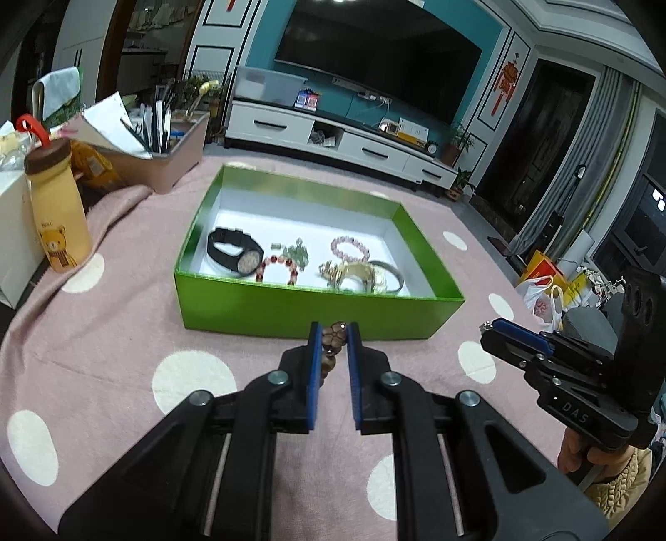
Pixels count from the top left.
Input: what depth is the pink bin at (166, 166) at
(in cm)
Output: About 30.4 centimeters.
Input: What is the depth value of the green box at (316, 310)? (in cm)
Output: About 20.6 centimeters.
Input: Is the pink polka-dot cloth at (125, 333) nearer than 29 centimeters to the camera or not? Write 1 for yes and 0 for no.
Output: 1
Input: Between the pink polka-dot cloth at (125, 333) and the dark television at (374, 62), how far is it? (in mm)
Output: About 2210 millimeters.
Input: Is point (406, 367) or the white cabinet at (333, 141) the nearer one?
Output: Point (406, 367).
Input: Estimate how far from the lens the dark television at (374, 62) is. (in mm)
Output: About 1540 millimeters.
